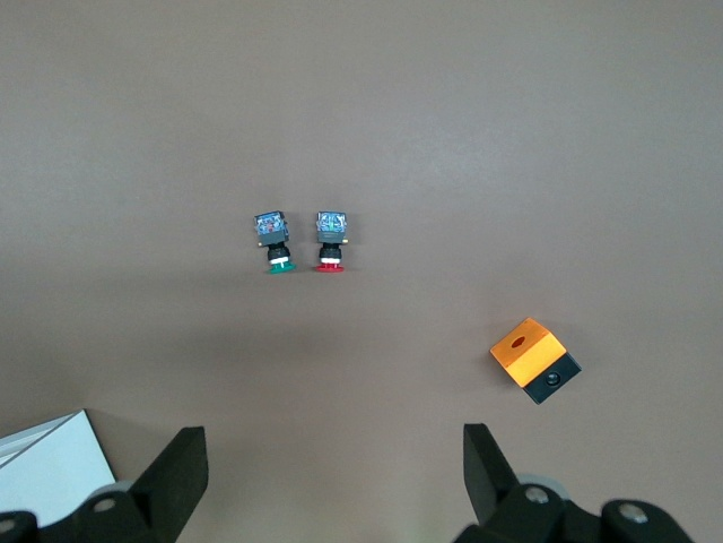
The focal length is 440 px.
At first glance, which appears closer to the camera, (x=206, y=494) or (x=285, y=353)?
(x=285, y=353)

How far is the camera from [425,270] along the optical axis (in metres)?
0.594

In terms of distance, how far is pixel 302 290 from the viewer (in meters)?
0.602

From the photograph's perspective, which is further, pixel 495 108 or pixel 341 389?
pixel 341 389

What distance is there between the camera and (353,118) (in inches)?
22.19

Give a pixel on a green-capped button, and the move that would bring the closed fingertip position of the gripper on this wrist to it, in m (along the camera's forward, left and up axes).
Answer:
(276,239), offset (0.401, 0.102, 0.104)

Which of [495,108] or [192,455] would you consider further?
[495,108]

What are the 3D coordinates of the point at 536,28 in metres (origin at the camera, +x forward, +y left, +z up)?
(0.542, -0.215, 0.305)

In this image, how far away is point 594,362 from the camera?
61.0 centimetres

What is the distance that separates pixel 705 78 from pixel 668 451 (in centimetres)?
51.2

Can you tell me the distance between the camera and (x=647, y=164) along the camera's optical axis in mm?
566

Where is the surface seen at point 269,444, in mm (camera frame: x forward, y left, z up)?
(641, 139, -251)

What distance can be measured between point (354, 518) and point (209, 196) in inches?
20.41

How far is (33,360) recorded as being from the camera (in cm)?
62.7

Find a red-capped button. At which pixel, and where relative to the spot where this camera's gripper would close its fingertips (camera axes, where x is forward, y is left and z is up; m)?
[330,239], offset (0.398, 0.032, 0.103)

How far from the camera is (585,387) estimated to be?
61.7 cm

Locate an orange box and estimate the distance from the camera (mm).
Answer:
(533,363), 533 mm

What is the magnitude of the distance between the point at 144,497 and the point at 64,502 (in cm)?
60.1

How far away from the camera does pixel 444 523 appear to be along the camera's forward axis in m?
0.658
